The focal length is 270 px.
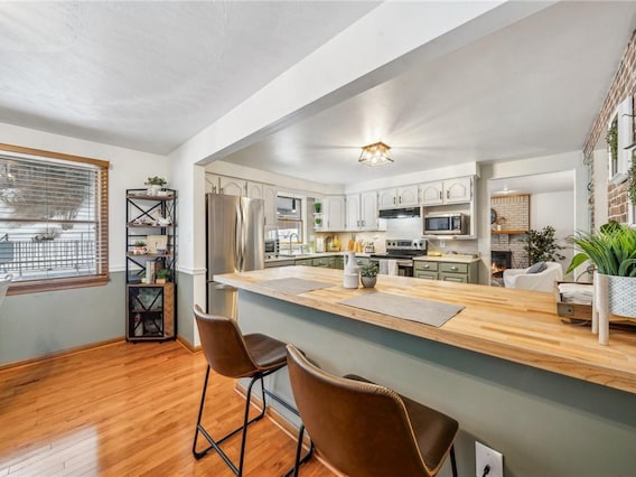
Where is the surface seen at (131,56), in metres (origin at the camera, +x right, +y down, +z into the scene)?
(-1.14, -1.11, 1.67)

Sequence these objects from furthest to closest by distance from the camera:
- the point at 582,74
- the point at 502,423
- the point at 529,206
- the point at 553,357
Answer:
the point at 529,206, the point at 582,74, the point at 502,423, the point at 553,357

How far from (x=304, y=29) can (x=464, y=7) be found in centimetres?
80

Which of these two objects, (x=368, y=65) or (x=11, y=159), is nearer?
(x=368, y=65)

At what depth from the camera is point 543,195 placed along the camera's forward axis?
23.0ft

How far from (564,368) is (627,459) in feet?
1.23

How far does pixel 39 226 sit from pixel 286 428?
3.23 metres

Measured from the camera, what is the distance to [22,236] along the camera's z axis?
9.19 ft

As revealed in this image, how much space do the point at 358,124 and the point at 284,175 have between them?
7.89 feet

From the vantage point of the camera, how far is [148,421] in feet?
6.38

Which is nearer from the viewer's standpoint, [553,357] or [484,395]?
[553,357]

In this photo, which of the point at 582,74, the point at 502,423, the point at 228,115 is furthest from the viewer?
the point at 228,115

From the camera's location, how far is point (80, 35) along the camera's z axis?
4.89 ft

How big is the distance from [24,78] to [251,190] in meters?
2.62

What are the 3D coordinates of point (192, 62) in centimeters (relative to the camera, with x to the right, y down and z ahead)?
(-80, -112, 172)

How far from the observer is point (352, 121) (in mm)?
2543

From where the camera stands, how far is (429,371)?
3.80ft

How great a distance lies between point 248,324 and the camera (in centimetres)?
225

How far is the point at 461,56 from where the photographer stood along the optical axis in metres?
1.61

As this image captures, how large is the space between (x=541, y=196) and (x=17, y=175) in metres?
9.92

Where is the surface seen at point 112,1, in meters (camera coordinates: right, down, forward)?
(-0.96, -1.11, 1.29)

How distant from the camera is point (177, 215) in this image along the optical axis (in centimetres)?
344
